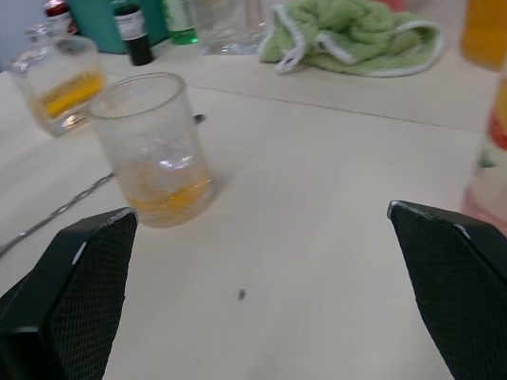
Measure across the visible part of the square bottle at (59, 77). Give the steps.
Real size ≈ 10.7 cm
Edges: (32, 113), (88, 39)
Size in the image = √((88 - 32)² + (113 - 39)²) = 93 px
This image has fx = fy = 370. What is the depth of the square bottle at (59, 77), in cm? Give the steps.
Distance = focal length · real size / size in the image = 370 · 10.7 / 93 = 42.6 cm
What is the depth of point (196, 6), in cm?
53.2
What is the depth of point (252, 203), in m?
0.28
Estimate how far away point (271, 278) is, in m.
0.22
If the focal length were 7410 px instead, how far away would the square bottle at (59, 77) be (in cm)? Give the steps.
Distance = focal length · real size / size in the image = 7410 · 10.7 / 93 = 852.5 cm
